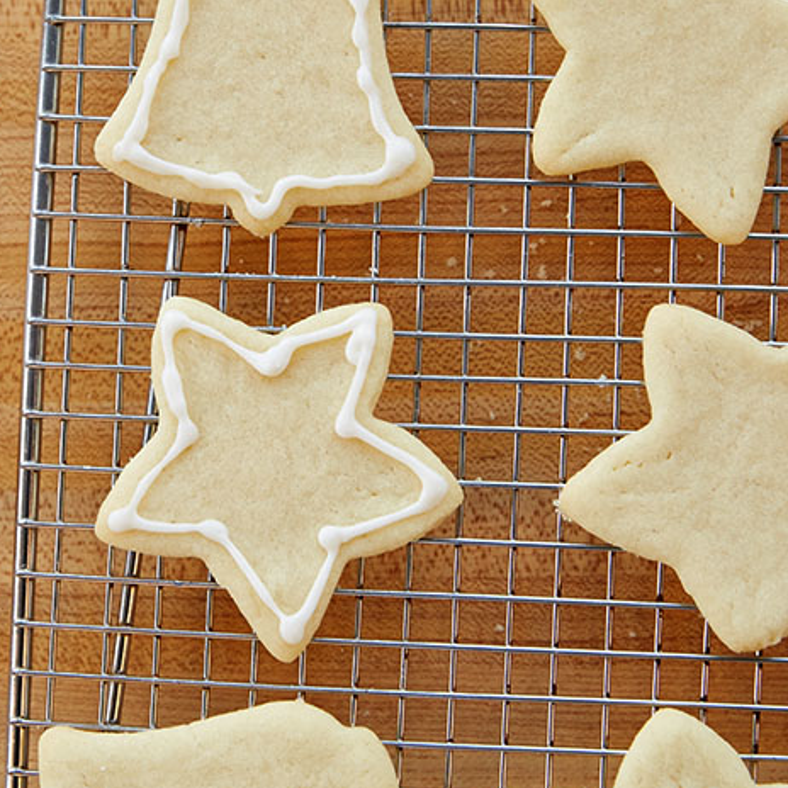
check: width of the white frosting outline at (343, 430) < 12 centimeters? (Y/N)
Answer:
Y
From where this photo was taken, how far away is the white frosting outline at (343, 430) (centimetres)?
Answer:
Somewhere near 50.3 centimeters.
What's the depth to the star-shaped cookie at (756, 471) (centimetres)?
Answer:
Somewhere near 50.6 centimeters.
